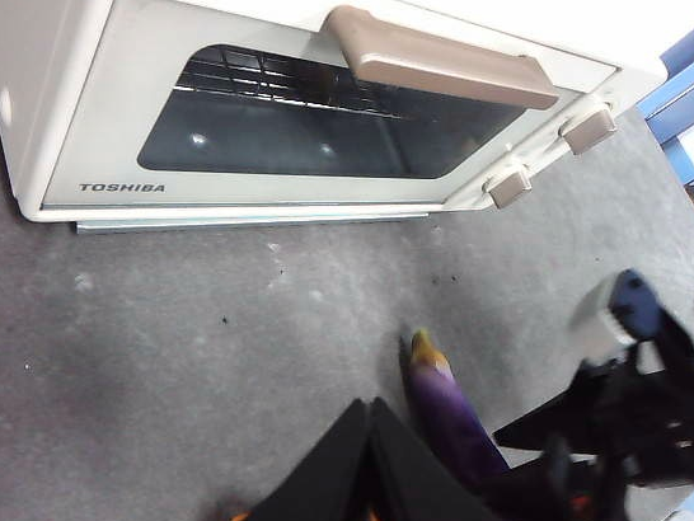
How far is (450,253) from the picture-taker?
504mm

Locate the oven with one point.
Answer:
(272, 97)

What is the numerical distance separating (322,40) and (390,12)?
0.029 metres

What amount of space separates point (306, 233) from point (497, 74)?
0.196 m

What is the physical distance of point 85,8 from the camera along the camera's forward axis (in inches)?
7.45

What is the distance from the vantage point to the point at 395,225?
48.1 cm

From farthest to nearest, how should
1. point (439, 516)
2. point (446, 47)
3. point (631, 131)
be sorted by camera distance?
point (631, 131) → point (446, 47) → point (439, 516)

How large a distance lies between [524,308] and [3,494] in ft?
1.378

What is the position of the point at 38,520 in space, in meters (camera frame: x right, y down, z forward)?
(-0.135, 0.114, 0.256)

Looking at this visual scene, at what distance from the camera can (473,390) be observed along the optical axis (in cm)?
44.2

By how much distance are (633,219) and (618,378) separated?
0.508 m

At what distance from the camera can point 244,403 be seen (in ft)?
1.093

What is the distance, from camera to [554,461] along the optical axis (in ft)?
0.970

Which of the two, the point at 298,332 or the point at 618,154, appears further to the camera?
the point at 618,154

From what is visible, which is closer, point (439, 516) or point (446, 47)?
point (439, 516)

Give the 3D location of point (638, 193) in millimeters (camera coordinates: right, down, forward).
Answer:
(410, -94, 802)

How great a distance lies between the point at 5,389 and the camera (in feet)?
0.896

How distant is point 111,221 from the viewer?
31.6 centimetres
